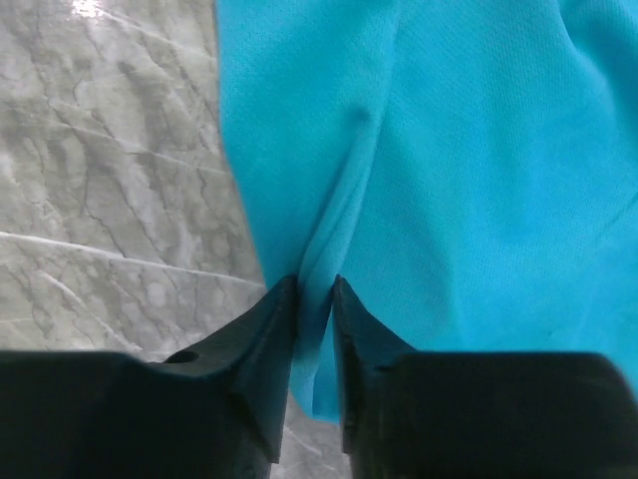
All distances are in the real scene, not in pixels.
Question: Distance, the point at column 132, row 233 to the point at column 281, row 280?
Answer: 5.6 cm

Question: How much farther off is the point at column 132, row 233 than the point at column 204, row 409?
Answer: 8.8 cm

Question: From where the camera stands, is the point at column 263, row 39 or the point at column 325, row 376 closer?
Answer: The point at column 263, row 39

